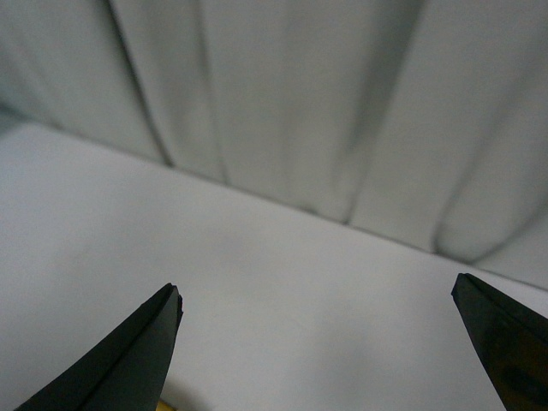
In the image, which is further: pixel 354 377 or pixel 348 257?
pixel 348 257

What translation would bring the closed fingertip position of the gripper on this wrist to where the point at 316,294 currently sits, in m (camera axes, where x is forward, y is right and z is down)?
(0.237, 0.034, 0.062)

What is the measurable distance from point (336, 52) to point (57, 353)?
13.04 inches

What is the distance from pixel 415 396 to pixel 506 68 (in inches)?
9.73

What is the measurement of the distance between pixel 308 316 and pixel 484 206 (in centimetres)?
17.8

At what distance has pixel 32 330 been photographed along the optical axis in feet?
1.00

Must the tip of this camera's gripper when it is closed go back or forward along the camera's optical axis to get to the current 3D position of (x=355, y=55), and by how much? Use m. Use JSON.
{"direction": "forward", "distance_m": 0.124}

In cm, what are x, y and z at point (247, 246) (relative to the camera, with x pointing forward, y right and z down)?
(37.7, -3.0, 4.0)

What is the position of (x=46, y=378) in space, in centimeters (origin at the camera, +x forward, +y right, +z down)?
(27.8, -18.8, 14.0)

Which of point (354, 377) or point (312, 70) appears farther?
point (354, 377)

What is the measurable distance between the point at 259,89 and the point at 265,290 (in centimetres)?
19.0

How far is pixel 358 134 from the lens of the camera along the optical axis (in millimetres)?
274

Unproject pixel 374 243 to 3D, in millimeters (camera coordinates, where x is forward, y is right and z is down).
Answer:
(378, 111, 38)

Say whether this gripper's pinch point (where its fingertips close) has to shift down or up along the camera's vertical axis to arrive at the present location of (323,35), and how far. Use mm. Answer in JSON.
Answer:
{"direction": "up", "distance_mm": 135}

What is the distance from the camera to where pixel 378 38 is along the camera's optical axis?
0.21 metres

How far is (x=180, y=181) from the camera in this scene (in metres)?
0.44

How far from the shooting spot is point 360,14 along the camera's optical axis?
20.6 centimetres

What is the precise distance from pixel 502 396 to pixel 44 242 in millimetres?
428

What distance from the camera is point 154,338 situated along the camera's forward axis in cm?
8.6

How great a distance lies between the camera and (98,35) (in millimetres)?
301

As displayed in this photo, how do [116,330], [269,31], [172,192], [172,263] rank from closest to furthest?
[116,330]
[269,31]
[172,263]
[172,192]

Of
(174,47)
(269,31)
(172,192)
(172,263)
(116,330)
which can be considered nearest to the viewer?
(116,330)

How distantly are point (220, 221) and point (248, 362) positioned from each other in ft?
0.54

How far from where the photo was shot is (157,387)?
3.45 inches

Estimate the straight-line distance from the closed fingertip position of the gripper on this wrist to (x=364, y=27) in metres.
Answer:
0.18

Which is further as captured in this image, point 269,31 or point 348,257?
point 348,257

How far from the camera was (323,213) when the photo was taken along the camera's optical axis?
0.37m
